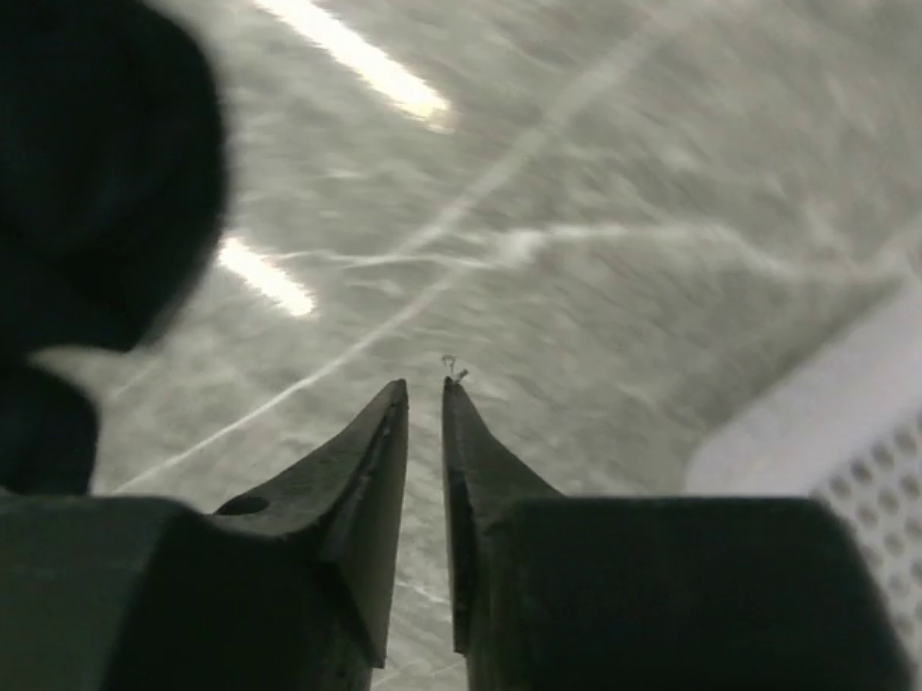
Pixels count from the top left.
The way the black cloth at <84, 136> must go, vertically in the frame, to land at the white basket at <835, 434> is down.
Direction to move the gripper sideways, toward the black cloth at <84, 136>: left.
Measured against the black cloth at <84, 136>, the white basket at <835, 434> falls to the right in the image.
